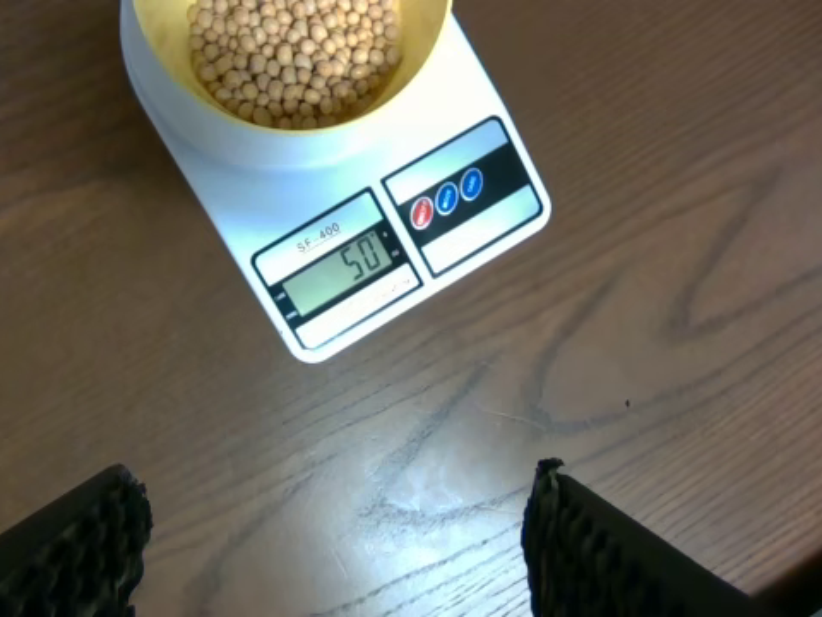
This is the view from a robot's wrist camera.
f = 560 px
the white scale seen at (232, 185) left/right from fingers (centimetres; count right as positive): -5.1
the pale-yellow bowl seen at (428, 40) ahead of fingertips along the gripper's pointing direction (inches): 6.6
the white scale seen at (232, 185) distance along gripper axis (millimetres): 187
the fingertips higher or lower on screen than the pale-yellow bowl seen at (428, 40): lower
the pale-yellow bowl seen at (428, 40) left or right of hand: right
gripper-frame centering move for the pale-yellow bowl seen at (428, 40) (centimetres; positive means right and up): (3.4, 7.1)
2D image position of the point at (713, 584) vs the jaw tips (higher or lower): lower
